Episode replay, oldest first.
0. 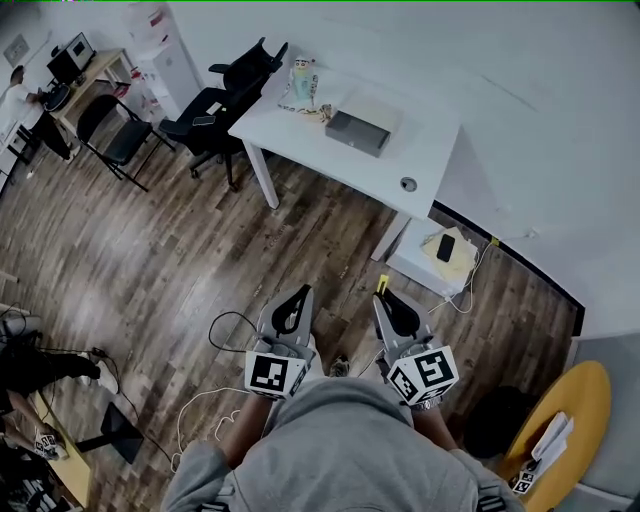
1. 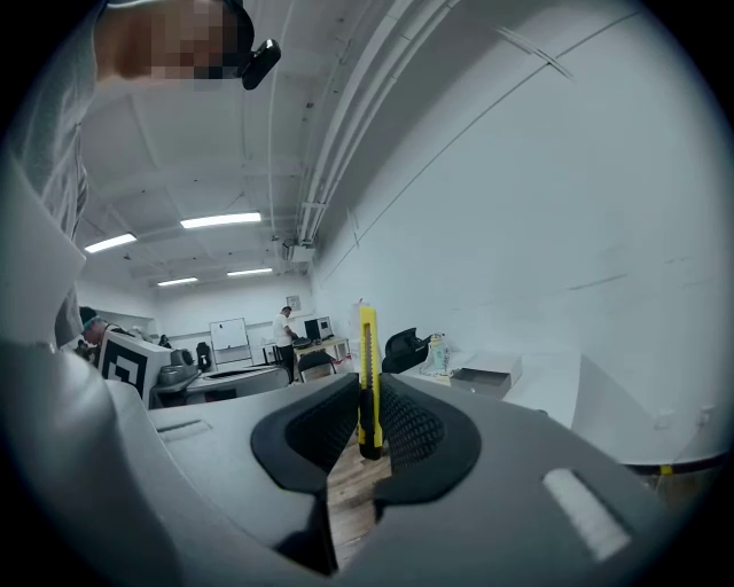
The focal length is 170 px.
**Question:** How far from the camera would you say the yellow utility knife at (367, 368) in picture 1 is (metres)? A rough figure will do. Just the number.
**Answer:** 0.1

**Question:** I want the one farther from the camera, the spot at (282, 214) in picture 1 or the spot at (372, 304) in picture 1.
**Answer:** spot at (282, 214) in picture 1

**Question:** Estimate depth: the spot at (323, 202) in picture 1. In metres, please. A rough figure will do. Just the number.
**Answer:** 2.2

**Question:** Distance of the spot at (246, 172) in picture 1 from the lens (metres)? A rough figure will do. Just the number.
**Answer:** 2.1

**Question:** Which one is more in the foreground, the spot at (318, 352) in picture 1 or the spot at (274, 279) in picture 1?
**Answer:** spot at (318, 352) in picture 1

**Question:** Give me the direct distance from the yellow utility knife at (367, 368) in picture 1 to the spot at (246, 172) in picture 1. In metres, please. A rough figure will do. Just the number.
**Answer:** 3.3

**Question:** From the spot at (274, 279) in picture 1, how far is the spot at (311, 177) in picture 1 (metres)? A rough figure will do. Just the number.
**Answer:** 4.3

